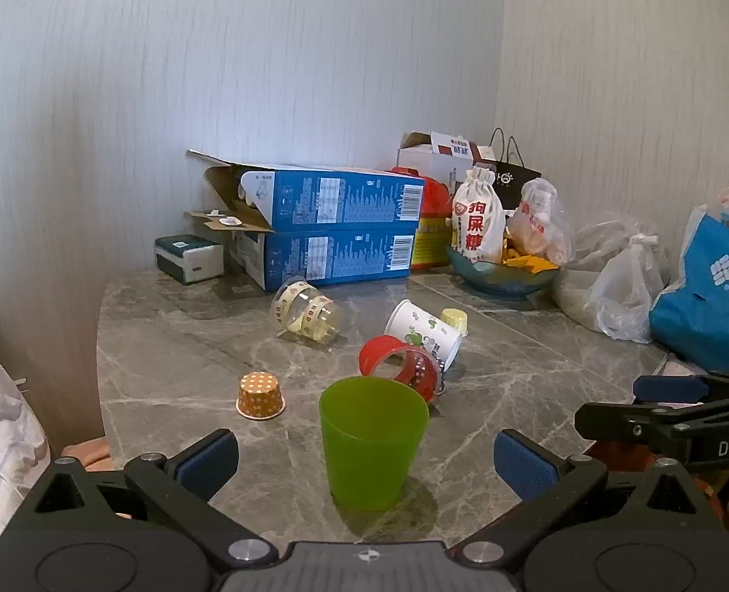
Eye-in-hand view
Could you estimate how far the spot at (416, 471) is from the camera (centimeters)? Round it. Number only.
31

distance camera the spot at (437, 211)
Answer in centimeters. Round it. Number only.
84

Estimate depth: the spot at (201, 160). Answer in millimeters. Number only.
755

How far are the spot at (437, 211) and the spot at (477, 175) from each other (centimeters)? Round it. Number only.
13

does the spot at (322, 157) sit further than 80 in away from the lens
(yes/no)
No.

